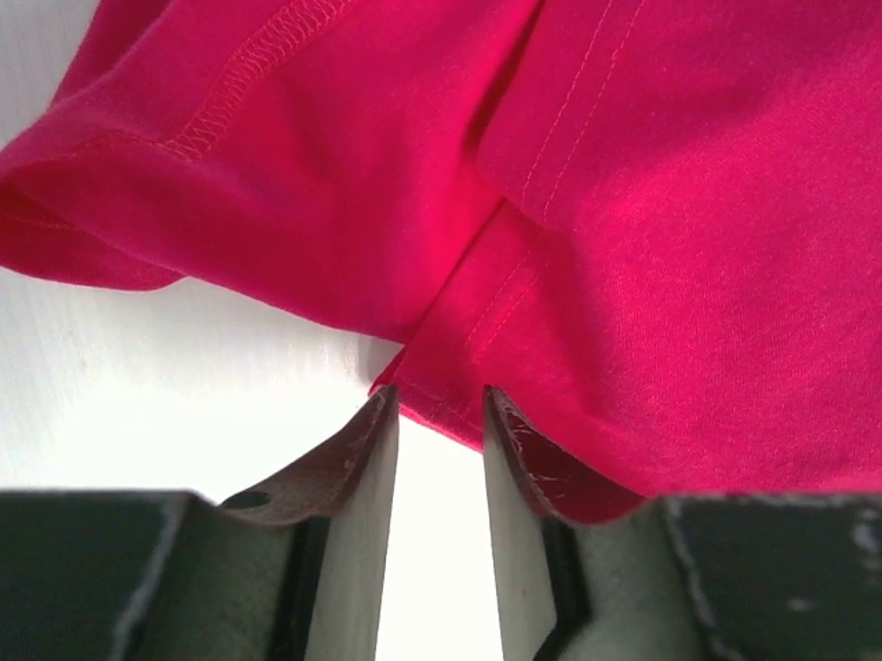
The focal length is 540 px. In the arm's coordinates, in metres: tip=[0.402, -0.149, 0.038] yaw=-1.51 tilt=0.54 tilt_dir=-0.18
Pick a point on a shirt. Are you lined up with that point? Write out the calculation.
Shirt: pixel (620, 207)
Spot straight below the gripper: (435, 394)
Error right in the image: about 0.042 m
Error up in the image: about 0.053 m
Image right, in the arm's axes = (cos(yaw), sin(yaw)) = (cos(-1.51), sin(-1.51)) = (0.061, -0.998)
Image up, in the arm's axes = (-sin(yaw), cos(yaw)) = (0.998, 0.061)
Move = error right * image right + error up * image up = 0.042 * (0.061, -0.998) + 0.053 * (0.998, 0.061) = (0.055, -0.039) m
Goal = tip + move = (0.402, -0.149) + (0.055, -0.039) = (0.457, -0.188) m
Distance to move = sqrt(0.055^2 + (-0.039)^2) = 0.067 m
Lined up (within 0.02 m)? 0.067 >= 0.02, so no
